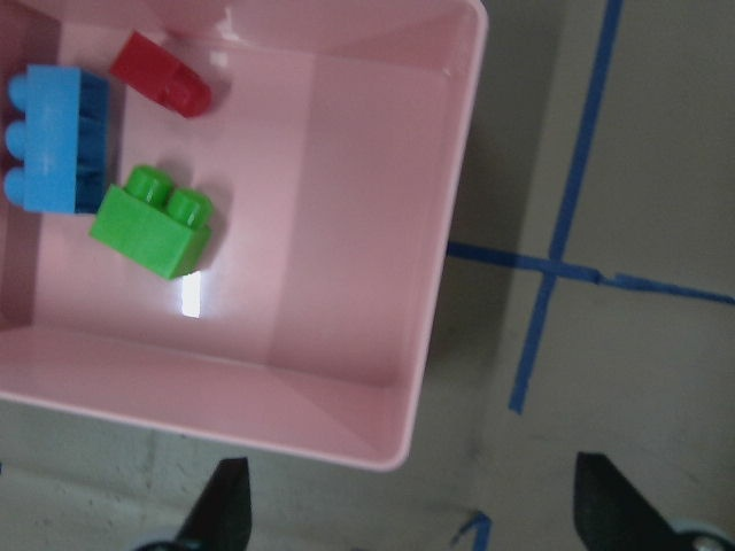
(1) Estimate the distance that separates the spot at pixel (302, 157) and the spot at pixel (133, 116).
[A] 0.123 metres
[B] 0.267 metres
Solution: A
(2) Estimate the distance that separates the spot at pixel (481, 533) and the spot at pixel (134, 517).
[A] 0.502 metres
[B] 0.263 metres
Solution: B
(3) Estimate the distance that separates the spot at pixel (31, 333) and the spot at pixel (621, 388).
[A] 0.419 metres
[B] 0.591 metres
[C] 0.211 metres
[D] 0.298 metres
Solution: A
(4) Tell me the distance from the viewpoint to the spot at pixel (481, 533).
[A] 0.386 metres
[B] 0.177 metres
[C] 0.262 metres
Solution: A
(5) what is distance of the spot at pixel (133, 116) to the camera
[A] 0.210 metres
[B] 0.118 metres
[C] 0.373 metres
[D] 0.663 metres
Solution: C
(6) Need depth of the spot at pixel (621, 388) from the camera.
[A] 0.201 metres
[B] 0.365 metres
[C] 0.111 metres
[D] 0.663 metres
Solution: B
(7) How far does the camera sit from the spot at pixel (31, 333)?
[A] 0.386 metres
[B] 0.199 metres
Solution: A
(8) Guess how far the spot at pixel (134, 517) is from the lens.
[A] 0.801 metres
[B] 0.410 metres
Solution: B
